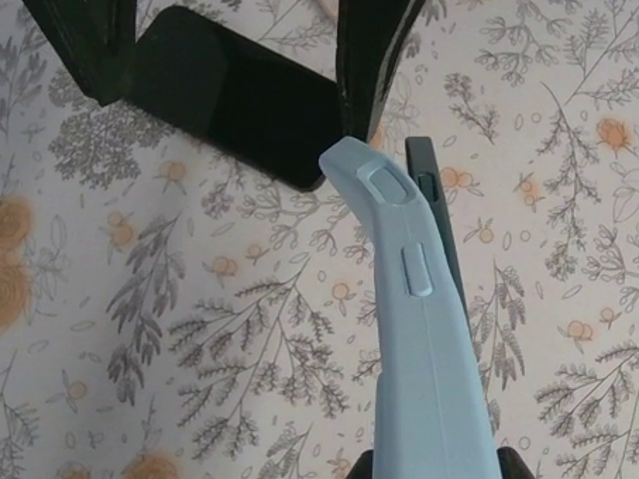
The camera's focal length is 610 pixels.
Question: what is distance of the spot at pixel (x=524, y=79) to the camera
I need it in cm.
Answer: 37.6 cm

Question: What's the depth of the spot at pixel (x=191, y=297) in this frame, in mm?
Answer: 357 mm

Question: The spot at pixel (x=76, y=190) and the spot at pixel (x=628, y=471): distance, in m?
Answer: 0.349 m

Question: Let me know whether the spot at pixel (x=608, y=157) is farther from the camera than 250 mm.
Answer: Yes

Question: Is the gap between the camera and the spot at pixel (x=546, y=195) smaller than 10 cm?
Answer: No

